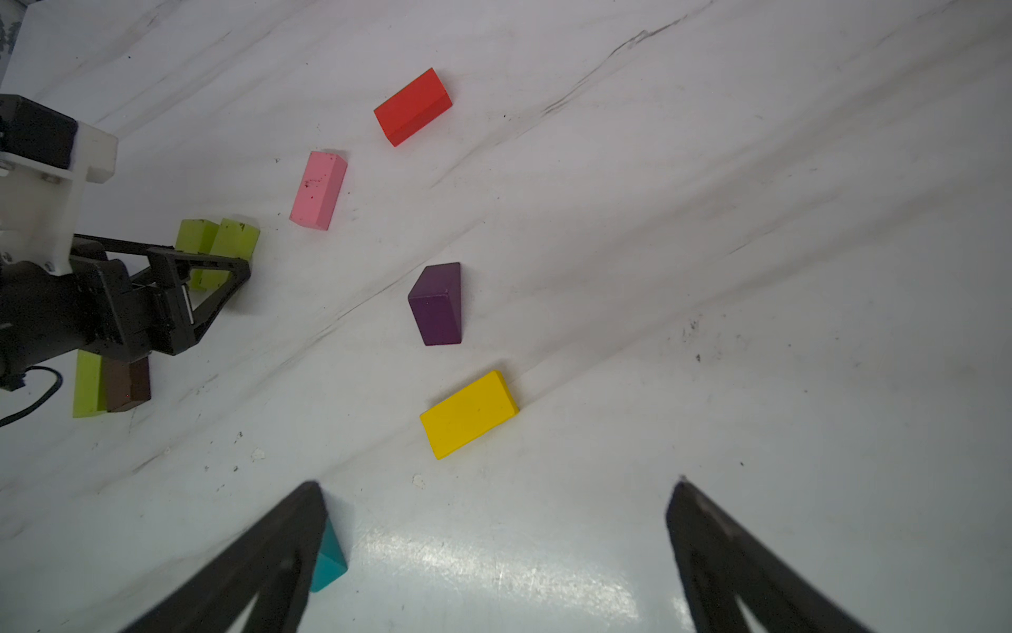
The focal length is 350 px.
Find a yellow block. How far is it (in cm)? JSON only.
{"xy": [479, 407], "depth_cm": 23.1}
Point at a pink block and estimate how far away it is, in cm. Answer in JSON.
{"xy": [324, 168], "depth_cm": 30.0}
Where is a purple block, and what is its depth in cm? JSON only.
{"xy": [434, 297], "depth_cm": 23.8}
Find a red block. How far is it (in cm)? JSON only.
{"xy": [419, 102], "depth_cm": 29.0}
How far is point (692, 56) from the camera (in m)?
0.26
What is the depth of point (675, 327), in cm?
22.6
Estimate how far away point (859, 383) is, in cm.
19.8
